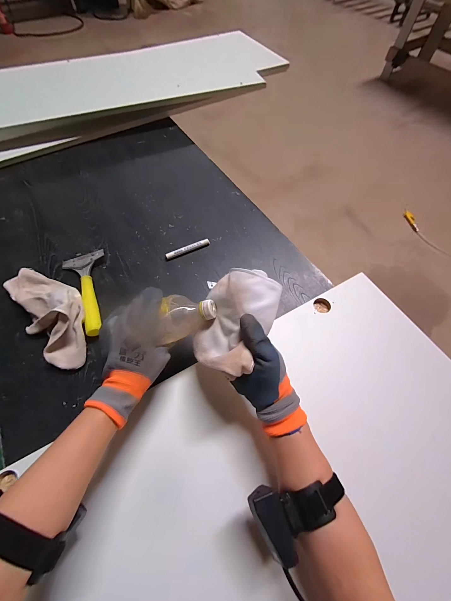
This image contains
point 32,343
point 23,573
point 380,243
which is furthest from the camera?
point 380,243

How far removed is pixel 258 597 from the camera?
0.994 feet

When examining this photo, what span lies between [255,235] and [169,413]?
0.443m

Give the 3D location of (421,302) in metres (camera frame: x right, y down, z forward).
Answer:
(1.202, 0.011, 1.505)

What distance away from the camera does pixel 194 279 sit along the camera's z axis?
0.558 meters

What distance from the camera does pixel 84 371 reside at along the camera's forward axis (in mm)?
455

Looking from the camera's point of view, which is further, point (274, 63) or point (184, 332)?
point (274, 63)

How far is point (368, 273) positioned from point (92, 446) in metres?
1.772

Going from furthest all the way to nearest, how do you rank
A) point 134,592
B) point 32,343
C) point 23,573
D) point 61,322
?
point 32,343 > point 61,322 > point 134,592 > point 23,573

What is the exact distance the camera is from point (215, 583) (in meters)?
0.313

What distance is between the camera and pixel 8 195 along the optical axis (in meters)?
0.700

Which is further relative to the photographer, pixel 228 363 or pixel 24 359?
pixel 24 359

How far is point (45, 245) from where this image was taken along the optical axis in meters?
0.602

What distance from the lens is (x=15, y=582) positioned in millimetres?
204

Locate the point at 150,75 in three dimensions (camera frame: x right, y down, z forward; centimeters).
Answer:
(-33.6, -100.7, 109.9)

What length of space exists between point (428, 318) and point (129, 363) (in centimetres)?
180.2

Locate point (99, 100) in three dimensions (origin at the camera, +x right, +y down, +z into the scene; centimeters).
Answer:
(-55.8, -88.8, 109.0)

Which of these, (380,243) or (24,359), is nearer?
(24,359)

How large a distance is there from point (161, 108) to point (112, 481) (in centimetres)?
109.5

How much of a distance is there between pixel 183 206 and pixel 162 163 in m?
0.213

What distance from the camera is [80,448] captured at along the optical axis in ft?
0.863

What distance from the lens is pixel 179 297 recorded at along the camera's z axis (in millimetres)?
401

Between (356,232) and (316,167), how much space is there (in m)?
0.539
